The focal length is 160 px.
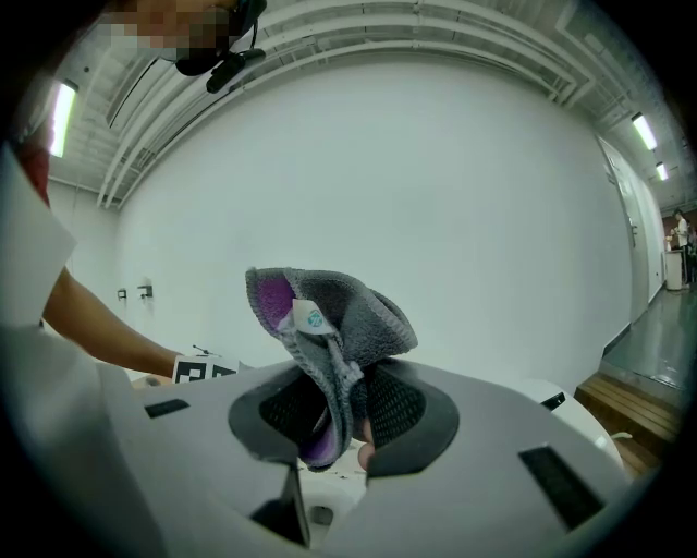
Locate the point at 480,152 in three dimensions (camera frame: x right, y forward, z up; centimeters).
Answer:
(62.8, 54.8, 58.6)

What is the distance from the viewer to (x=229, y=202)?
2.362 feet

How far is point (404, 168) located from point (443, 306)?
22.79 inches

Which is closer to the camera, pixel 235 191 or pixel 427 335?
pixel 427 335

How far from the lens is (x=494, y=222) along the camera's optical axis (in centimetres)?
53.5

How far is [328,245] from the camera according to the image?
0.63 metres

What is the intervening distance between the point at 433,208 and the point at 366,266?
35.2 centimetres

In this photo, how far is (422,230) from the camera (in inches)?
22.85

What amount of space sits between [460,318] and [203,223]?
136.7 centimetres

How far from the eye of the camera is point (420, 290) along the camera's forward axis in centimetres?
57.4

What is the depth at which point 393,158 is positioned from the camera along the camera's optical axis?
0.61 m

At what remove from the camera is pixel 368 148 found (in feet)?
2.05

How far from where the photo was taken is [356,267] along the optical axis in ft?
2.00

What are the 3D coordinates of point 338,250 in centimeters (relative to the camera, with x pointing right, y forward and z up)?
(-4.3, 62.3, 9.3)

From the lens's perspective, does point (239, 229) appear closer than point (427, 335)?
No

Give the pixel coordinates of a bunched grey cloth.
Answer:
(338, 310)

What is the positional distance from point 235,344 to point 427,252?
96.0 centimetres
